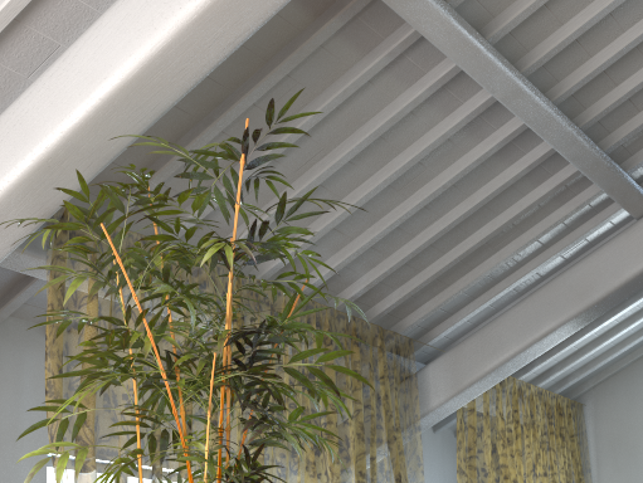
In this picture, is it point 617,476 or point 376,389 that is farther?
point 376,389

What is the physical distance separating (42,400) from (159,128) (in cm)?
173

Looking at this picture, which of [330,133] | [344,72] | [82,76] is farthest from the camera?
[330,133]

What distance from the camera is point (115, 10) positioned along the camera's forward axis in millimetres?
3927

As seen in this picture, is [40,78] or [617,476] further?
[617,476]

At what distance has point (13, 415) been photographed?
5621mm

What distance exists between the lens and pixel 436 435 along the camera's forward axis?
32.1ft

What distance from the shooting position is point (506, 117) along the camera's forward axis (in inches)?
244

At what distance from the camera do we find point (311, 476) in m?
14.1

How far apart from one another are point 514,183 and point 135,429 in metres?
3.82

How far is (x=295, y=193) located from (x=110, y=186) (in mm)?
2373

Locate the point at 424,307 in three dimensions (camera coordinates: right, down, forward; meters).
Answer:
(0.70, 0.45, 7.69)

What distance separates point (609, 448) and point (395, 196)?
5.00 m

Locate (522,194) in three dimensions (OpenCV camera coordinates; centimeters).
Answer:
(123, -28, 700)

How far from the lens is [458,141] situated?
6.20 metres

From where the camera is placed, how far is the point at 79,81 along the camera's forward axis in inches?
155

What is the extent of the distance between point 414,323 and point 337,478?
18.8 ft

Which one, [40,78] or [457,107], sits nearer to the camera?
[40,78]

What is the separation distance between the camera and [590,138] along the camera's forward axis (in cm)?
679

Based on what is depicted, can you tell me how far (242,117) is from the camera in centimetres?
524

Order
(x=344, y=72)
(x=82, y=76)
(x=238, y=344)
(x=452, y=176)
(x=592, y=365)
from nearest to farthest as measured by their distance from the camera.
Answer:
(x=238, y=344), (x=82, y=76), (x=344, y=72), (x=452, y=176), (x=592, y=365)

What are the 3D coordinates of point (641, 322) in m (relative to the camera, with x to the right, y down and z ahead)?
(2.74, 0.71, 9.79)

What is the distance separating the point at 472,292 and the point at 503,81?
2693 millimetres
